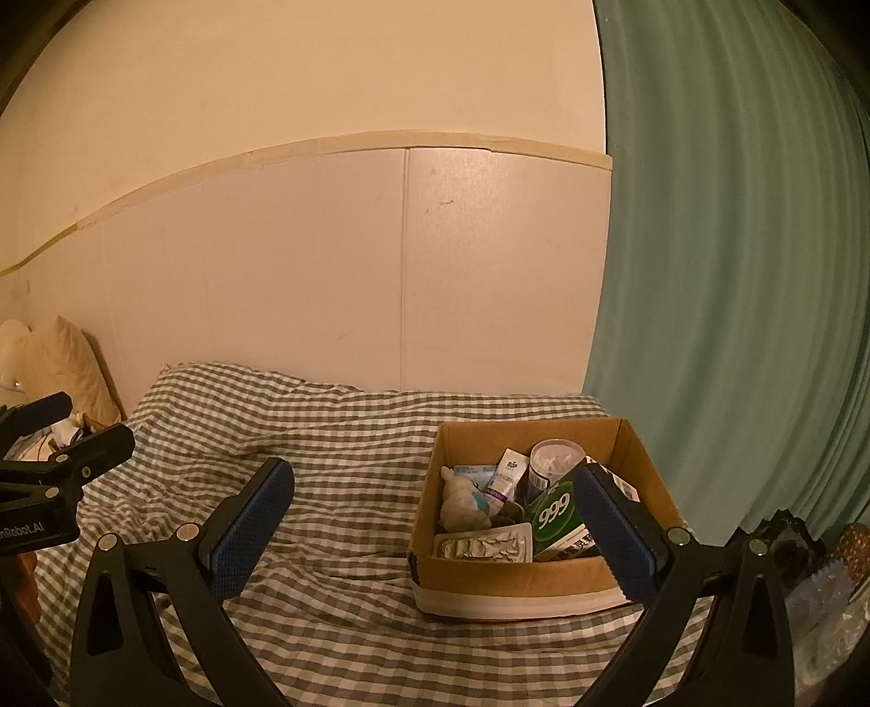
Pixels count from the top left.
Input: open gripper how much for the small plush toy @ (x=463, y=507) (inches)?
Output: 1.6 in.
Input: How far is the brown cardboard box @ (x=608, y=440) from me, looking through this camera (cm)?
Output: 34.5 cm.
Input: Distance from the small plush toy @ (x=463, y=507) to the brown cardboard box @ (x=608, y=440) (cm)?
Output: 18.8 cm.
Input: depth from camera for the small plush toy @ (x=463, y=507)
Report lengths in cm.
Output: 28.8 cm.
